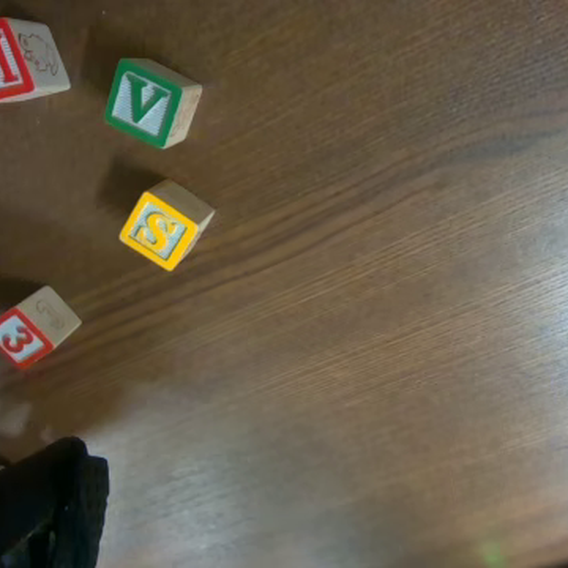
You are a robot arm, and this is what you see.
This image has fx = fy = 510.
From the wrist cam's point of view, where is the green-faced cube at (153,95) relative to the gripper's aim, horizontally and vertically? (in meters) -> 0.09 left; 0.05 up
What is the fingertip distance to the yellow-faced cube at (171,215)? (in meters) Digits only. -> 0.19
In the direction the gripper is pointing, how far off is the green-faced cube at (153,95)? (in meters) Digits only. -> 0.17
